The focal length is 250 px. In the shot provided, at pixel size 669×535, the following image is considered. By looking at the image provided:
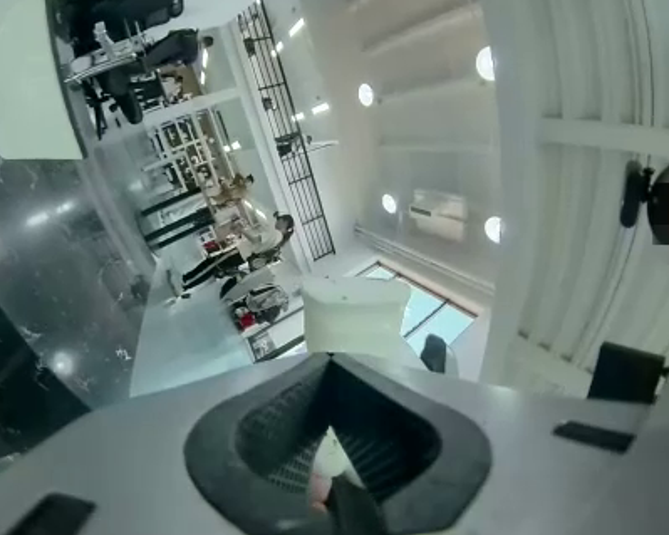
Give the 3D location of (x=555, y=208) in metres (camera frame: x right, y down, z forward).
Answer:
(1.625, -0.370, 1.481)

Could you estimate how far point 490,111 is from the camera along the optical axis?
12.309 feet

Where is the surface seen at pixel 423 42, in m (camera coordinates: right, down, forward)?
(1.953, -4.667, 3.926)

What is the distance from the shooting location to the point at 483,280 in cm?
519.1

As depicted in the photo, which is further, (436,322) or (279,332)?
(279,332)

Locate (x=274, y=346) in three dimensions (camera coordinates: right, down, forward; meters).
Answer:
(-1.487, 1.995, 6.208)

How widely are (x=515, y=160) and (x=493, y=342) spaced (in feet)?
6.162

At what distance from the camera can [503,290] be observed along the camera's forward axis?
2.010m

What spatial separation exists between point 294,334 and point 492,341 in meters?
4.809

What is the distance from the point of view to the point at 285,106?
16.763 ft

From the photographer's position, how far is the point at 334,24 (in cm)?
406.2

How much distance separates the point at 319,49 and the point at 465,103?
334.6 cm

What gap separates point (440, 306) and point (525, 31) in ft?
18.356

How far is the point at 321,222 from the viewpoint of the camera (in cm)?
661.1

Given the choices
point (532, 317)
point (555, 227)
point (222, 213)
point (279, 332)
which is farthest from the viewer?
point (279, 332)

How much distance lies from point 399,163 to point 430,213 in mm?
1522

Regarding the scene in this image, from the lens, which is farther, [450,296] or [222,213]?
[450,296]

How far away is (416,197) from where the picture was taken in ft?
19.362

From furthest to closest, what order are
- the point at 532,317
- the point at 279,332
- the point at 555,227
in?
the point at 279,332 → the point at 532,317 → the point at 555,227

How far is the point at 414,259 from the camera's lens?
633.5 centimetres

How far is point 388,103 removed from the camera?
17.487 ft

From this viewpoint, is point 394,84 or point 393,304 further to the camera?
point 394,84

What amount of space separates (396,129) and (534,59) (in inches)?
205.54
